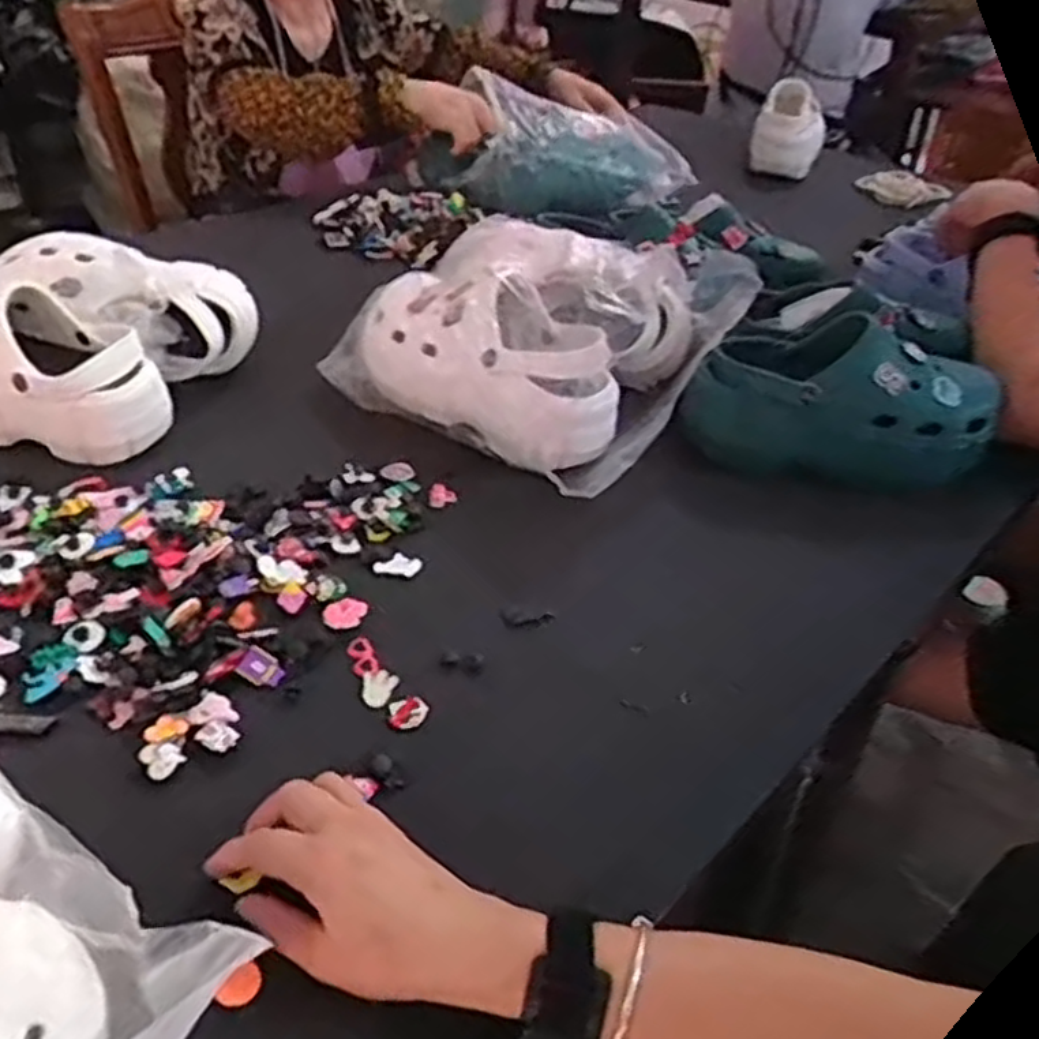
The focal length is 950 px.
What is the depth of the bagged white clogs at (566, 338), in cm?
89.0
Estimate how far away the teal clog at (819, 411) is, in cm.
84.8
